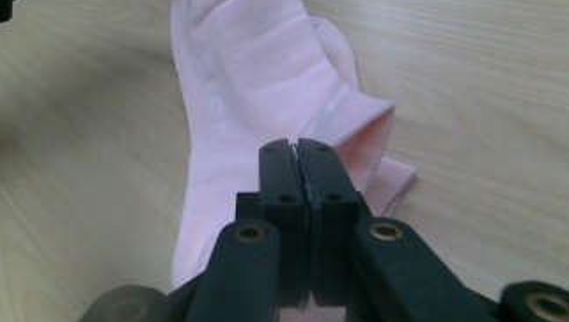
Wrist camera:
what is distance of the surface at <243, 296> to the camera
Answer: approximately 5.7 cm
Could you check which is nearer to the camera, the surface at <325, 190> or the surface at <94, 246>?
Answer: the surface at <325, 190>
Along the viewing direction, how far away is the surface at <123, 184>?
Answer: approximately 19.8 cm
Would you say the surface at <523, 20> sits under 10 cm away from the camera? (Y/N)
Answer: N
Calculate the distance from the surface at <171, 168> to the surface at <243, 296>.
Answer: approximately 15.0 cm
